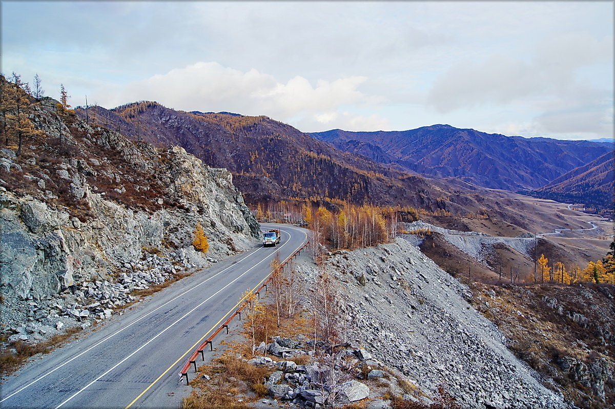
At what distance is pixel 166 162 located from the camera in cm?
4834

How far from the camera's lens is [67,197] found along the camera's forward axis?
28.5 metres

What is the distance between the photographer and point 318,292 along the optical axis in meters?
17.2

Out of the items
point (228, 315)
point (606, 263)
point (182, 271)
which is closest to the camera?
point (228, 315)

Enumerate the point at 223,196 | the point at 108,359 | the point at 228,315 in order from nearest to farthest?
the point at 108,359 < the point at 228,315 < the point at 223,196

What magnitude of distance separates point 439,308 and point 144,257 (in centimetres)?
3787

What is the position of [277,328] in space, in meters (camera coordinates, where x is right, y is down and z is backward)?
(-2.19, 8.89, -21.39)

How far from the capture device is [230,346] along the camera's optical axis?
58.5ft

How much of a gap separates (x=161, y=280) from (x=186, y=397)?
18963mm

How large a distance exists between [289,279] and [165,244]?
1635cm

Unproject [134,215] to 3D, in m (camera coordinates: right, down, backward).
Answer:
(-20.37, 1.32, -34.91)

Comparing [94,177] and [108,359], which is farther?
[94,177]

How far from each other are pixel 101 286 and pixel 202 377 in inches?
608

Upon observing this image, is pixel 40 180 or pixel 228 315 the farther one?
pixel 40 180

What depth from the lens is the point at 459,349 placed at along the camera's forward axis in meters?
32.8

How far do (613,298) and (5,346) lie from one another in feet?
266

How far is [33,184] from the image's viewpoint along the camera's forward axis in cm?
2608

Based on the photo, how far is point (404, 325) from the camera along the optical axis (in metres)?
32.9

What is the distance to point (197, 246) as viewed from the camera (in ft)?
125

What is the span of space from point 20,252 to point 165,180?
25.2 metres

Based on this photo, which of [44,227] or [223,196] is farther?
[223,196]

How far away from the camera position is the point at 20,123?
30.9 meters

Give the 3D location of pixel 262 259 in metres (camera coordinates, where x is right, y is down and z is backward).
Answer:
(-6.02, 7.27, -39.44)
